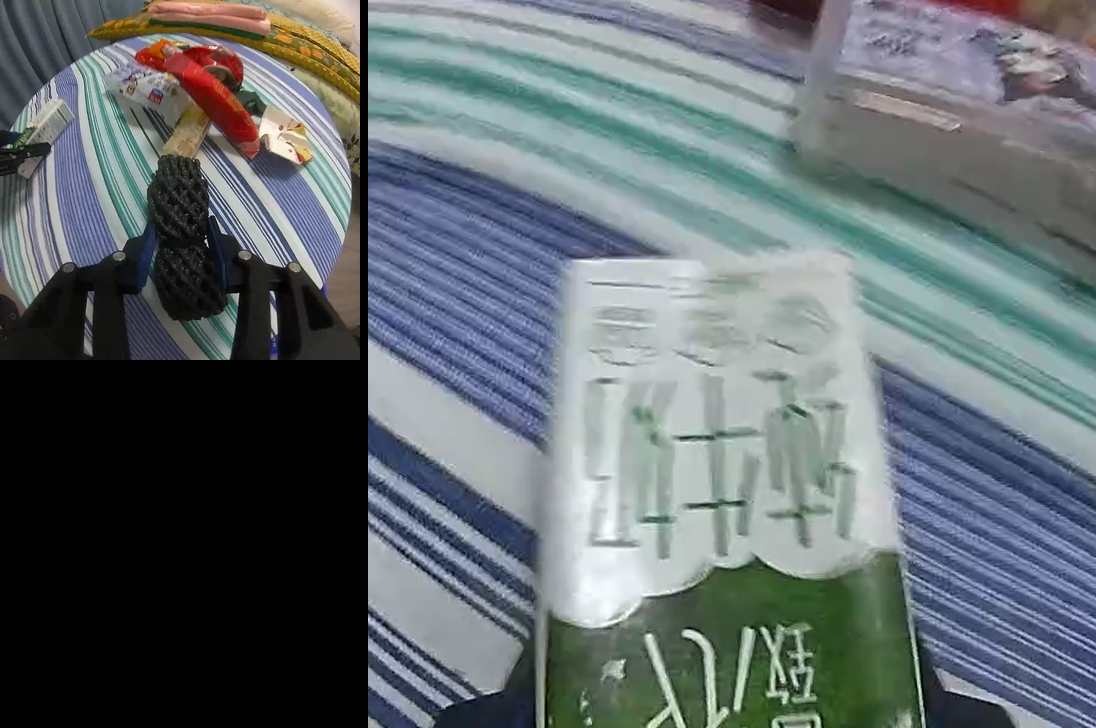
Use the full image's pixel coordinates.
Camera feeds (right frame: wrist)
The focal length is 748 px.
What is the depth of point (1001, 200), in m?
0.187
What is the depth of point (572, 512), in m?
0.103
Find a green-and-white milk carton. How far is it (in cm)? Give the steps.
Pixel: (722, 620)
Edges: (536, 669), (919, 649)
Span in pixels = sqrt((919 - 536)**2 + (669 - 649)**2) = 384 px
Actual span ~ 5.1 cm
Depth = focal length * actual span / span in pixels = 748 * 5.1 / 384 = 9.9 cm
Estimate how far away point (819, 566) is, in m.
0.099
